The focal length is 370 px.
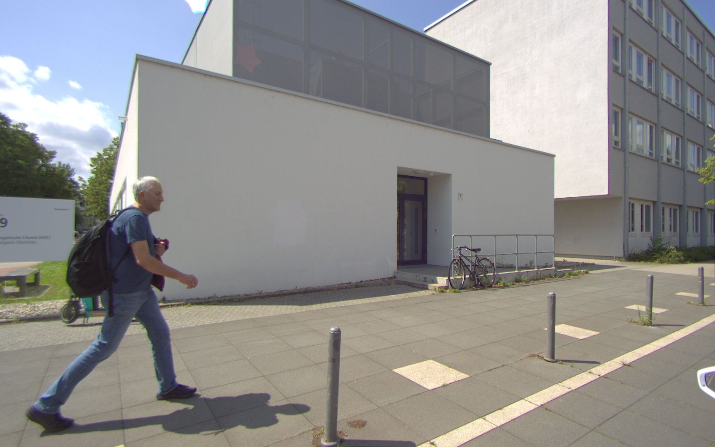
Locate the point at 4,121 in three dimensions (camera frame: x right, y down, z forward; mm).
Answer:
(-46981, -13281, 48455)

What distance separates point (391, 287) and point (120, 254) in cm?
648

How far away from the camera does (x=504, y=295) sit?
768cm

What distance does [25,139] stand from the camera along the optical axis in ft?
169

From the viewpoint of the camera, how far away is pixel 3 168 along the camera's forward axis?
4832 centimetres

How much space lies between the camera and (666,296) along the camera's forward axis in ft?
26.2

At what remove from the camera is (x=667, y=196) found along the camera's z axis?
22628 millimetres

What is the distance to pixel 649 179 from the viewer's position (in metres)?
20.9

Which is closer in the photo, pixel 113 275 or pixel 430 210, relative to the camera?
pixel 113 275

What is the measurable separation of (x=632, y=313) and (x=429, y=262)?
6084 mm

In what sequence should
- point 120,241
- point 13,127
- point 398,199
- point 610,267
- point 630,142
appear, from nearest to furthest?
point 120,241 → point 398,199 → point 610,267 → point 630,142 → point 13,127

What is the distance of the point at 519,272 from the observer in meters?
10.3

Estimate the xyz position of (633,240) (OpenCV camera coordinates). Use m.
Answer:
(14.98, 0.78, 20.10)

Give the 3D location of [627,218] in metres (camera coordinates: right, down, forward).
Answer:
(14.42, -0.37, 19.76)

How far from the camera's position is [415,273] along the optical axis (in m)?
9.43

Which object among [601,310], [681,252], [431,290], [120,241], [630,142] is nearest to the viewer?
[120,241]

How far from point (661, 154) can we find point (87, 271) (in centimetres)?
2867

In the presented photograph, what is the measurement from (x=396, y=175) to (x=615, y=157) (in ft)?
42.1

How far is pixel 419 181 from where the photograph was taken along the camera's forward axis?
12.6 metres

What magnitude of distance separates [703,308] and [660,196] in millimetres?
19089

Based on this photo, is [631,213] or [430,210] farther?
[631,213]

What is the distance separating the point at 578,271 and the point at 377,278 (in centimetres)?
712

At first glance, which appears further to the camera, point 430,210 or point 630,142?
point 630,142
